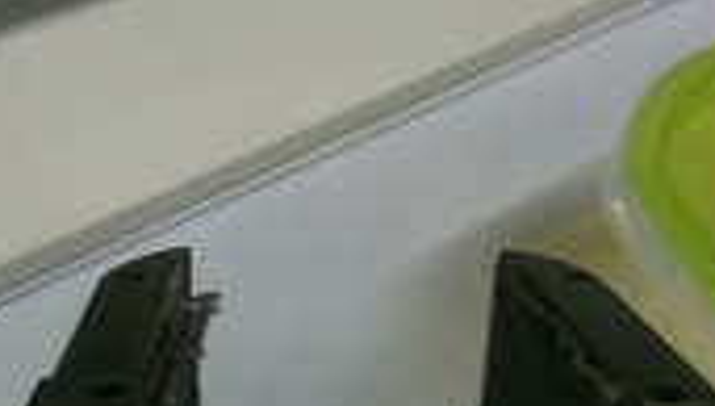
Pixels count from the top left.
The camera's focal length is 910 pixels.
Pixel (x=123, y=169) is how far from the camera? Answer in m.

0.219 m

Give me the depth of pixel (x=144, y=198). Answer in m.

0.214 m

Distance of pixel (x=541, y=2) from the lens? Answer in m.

0.292 m

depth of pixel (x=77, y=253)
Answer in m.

0.208 m

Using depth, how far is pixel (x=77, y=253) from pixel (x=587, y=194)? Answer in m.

0.137 m

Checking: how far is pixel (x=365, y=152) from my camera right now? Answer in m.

0.254 m

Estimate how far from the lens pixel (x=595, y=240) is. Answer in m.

0.246 m

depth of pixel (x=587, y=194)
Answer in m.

0.257 m

